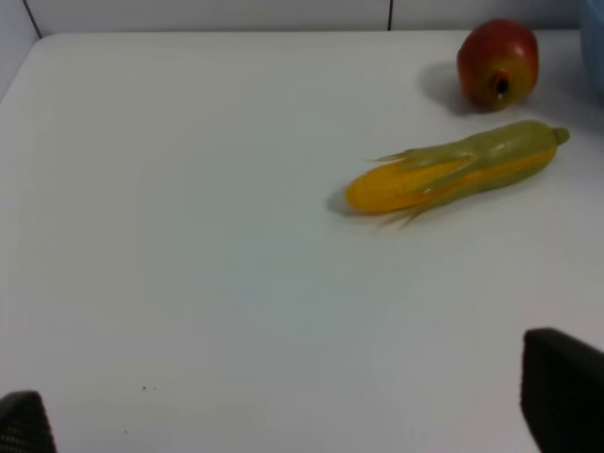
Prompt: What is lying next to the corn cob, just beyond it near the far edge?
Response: A round red fruit is next to the corn cob.

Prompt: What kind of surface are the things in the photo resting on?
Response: They are resting on a plain, flat white surface, like a tabletop.

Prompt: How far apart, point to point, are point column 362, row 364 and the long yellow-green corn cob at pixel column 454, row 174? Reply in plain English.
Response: The estimated distance from the long yellow-green corn cob at pixel column 454, row 174 to point column 362, row 364 is 0.156 m.

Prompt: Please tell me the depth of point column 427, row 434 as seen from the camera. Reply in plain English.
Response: Point column 427, row 434 sits 0.329 m from the camera.

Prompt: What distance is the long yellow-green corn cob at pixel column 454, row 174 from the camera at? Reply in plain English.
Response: The z-distance from the camera to the long yellow-green corn cob at pixel column 454, row 174 is 0.418 m.

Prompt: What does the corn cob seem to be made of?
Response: Probably plastic

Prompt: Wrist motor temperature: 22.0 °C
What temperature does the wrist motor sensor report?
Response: The wrist motor sensor reports 22.0 °C.

